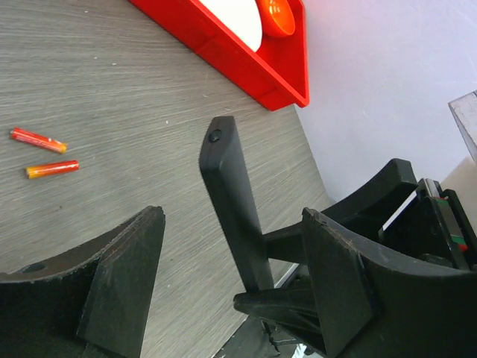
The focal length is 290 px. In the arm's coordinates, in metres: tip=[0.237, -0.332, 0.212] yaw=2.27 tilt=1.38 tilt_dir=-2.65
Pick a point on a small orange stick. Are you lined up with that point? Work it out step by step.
Small orange stick: at (20, 134)
Going straight down, the gripper lands at: (232, 216)
Offset right in the picture ~ -0.076 m
Offset up in the picture ~ 0.094 m
Picture right, in the arm's axes = (cos(yaw), sin(yaw)) = (cos(2.27), sin(2.27)) = (-0.644, 0.765)
Picture up, in the arm's axes = (-sin(yaw), cos(yaw)) = (-0.765, -0.644)
Move = offset right * picture right + offset up * picture up = -0.076 * (-0.644, 0.765) + 0.094 * (-0.765, -0.644) = (-0.023, -0.119) m
Goal = tip + move = (0.237, -0.332) + (-0.023, -0.119) = (0.214, -0.451) m
Length of the move = sqrt((-0.023)**2 + (-0.119)**2) = 0.121 m
Lined up (within 0.02 m)? 0.121 >= 0.02, so no
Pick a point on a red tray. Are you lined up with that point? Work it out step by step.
Red tray: at (272, 74)
Going straight down, the gripper lands at: (232, 216)
Offset right in the picture ~ 0.196 m
Offset up in the picture ~ 0.297 m
Picture right, in the arm's axes = (cos(yaw), sin(yaw)) = (cos(2.27), sin(2.27)) = (-0.644, 0.765)
Picture up, in the arm's axes = (-sin(yaw), cos(yaw)) = (-0.765, -0.644)
Move = offset right * picture right + offset up * picture up = 0.196 * (-0.644, 0.765) + 0.297 * (-0.765, -0.644) = (-0.353, -0.041) m
Goal = tip + move = (0.237, -0.332) + (-0.353, -0.041) = (-0.116, -0.373) m
Length of the move = sqrt((-0.353)**2 + (-0.041)**2) = 0.355 m
Lined up (within 0.02 m)? 0.355 >= 0.02, so no
